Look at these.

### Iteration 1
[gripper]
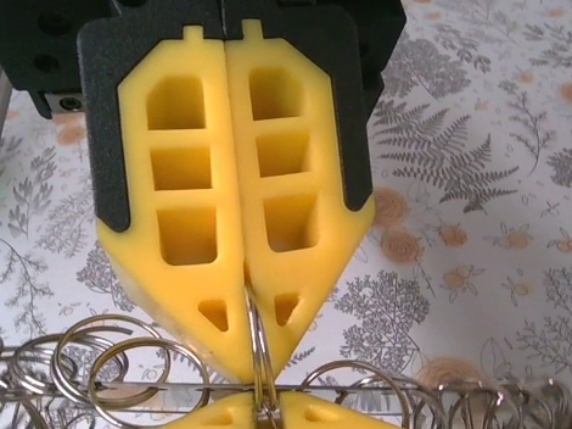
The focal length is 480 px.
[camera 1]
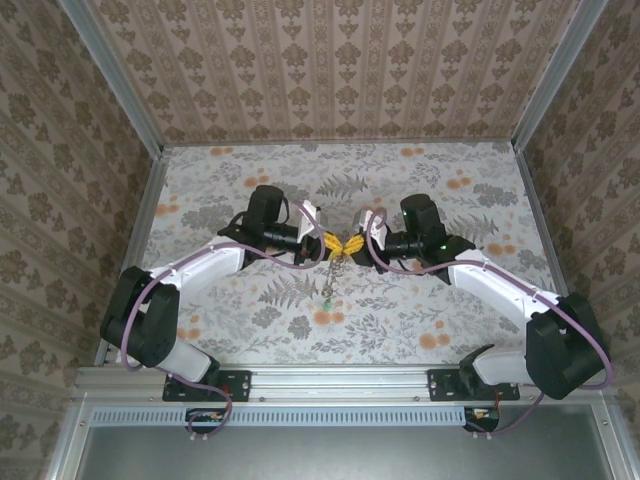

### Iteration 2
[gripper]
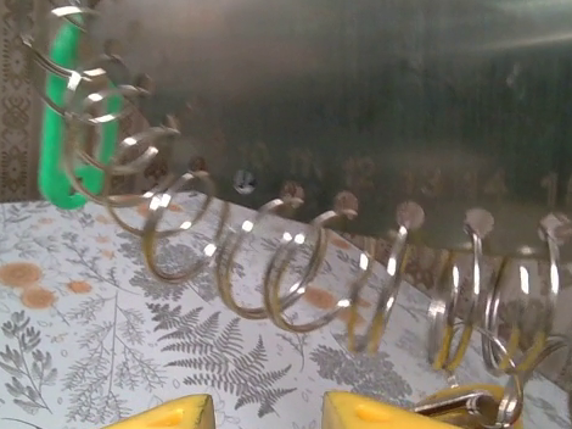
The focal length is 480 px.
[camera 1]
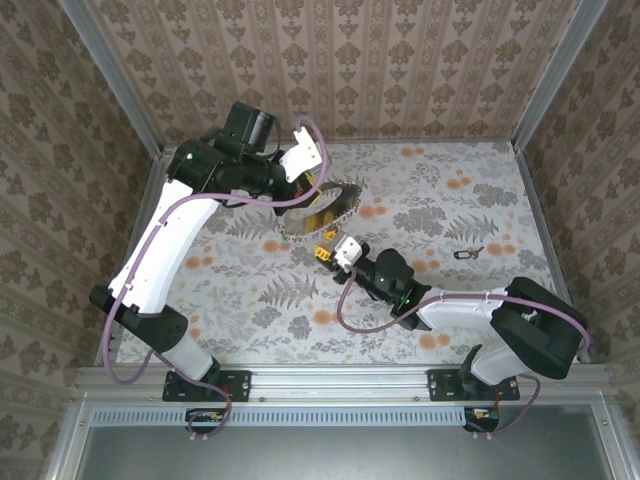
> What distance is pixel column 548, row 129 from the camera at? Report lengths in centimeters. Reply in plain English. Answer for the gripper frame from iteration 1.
About 42.3 cm.
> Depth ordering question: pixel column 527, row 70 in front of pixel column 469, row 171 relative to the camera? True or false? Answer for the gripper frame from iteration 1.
False.
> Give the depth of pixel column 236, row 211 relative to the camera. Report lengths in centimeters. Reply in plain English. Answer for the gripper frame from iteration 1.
Estimated at 8.5 cm.
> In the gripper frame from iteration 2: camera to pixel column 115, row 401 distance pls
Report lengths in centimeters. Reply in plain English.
Estimated at 33.1 cm.
